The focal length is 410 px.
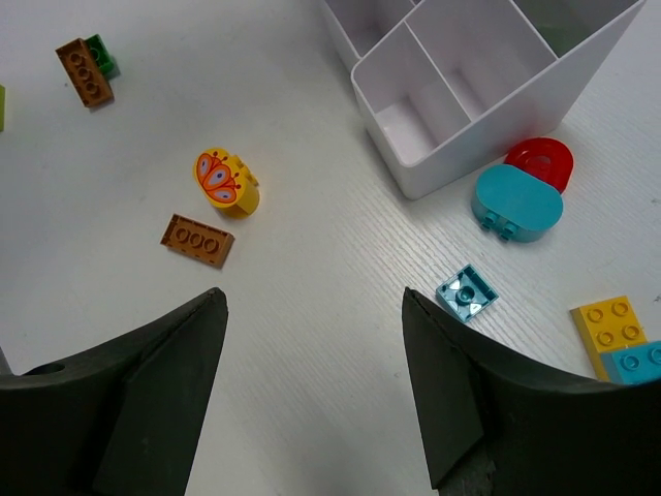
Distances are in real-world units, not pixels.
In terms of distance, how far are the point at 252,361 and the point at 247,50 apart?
0.317 meters

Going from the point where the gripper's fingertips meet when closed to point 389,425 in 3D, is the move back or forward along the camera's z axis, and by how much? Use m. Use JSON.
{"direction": "forward", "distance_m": 0.154}

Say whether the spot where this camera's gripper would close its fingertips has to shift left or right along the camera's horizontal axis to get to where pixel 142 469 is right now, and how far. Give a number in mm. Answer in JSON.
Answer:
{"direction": "left", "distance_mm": 34}

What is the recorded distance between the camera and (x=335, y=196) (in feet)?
1.180

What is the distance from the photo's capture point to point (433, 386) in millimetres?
107

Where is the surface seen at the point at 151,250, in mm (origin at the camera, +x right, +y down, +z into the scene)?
(-173, -3, 389)

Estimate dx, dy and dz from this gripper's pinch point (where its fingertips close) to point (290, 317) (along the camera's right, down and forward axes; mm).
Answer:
(-27, 37, 192)

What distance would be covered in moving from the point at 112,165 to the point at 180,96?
103 mm

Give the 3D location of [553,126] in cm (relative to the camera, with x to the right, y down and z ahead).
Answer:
(17.9, -10.2, 32.2)

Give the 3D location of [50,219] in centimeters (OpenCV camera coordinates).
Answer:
(-30.0, -3.7, 42.8)

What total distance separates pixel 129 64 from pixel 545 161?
1.464ft

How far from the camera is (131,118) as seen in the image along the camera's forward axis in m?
0.436

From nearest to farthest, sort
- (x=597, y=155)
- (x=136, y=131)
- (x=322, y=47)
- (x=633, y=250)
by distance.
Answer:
1. (x=633, y=250)
2. (x=597, y=155)
3. (x=322, y=47)
4. (x=136, y=131)

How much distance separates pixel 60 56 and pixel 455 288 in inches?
18.66

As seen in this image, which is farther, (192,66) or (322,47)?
(192,66)

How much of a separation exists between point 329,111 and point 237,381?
0.258 m

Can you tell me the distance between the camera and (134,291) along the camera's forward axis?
38.2cm

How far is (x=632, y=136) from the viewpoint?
1.035 feet

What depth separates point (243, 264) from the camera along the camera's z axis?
36.4 centimetres

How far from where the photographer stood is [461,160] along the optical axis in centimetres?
30.1

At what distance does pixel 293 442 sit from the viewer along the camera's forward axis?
1.037 ft

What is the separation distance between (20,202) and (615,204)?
22.83 inches

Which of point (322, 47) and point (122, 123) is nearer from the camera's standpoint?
point (322, 47)

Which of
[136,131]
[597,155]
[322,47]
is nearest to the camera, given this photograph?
[597,155]

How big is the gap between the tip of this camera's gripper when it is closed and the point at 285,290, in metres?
0.202

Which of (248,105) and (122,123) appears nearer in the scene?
(248,105)

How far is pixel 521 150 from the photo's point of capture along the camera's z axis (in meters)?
0.319
